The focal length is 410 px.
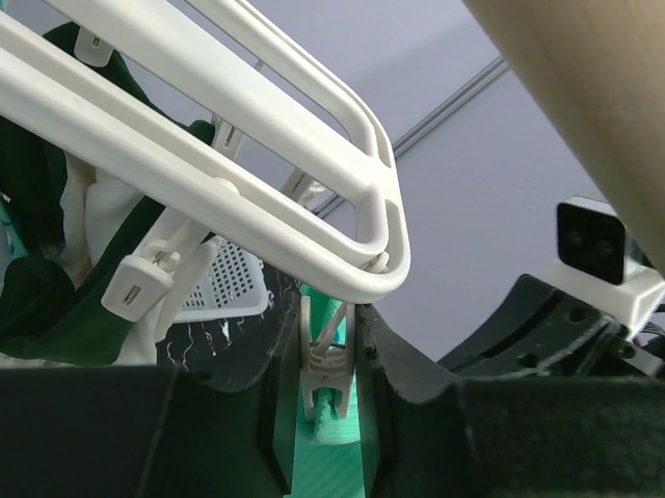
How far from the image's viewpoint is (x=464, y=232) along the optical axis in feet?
2.86

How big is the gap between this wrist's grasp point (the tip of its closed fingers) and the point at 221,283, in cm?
56.2

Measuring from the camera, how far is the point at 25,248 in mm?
371

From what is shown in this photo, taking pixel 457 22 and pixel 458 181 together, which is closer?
pixel 457 22

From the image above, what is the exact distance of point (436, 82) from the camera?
2.797 feet

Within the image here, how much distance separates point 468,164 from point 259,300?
1.813ft

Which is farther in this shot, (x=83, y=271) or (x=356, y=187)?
(x=83, y=271)

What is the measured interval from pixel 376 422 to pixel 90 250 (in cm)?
35.7

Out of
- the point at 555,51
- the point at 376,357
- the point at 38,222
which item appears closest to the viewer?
the point at 555,51

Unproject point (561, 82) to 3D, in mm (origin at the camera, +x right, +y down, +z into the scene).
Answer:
(34, -26, 60)

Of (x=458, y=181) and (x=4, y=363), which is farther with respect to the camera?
(x=458, y=181)

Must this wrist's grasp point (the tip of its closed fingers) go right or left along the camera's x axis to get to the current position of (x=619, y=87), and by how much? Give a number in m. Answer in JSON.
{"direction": "right", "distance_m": 0.041}

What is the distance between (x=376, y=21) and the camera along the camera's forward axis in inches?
26.61

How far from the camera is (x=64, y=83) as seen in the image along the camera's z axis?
0.279 ft

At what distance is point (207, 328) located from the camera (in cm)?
66.5

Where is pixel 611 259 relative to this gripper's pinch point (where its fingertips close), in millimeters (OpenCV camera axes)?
(146, -16, 58)

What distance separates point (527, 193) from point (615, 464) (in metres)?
0.87

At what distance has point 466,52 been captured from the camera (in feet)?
2.65

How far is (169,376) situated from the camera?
34 mm

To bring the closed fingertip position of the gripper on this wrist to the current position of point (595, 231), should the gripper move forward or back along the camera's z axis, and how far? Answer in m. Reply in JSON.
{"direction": "forward", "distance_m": 0.062}

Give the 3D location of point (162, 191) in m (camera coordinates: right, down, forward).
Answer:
(-0.037, -0.013, 0.087)

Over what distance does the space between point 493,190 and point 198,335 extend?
641mm

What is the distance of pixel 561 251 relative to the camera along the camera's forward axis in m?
0.23

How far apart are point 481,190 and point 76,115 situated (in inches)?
34.17

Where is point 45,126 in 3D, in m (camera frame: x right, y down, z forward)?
(-0.058, -0.026, 0.081)

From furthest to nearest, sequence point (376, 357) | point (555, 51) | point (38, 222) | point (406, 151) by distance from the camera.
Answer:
point (406, 151)
point (38, 222)
point (376, 357)
point (555, 51)

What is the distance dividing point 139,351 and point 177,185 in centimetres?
36.8
